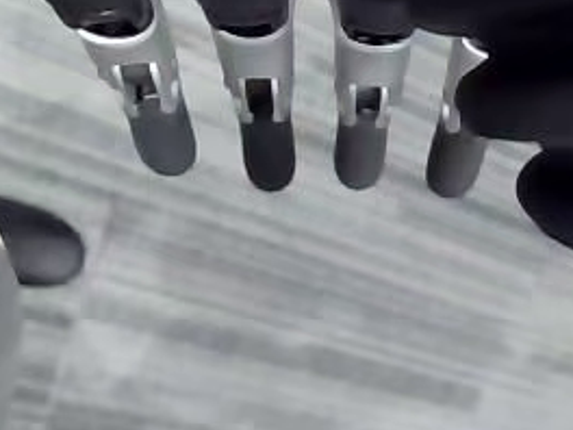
Measured from the camera, the closer of the spot at (304, 333) and the spot at (513, 85) is the spot at (513, 85).
The 3D distance between the spot at (474, 389) and the spot at (304, 333) comes to 239 mm.
The distance from the camera to the spot at (337, 357) is 709 mm.
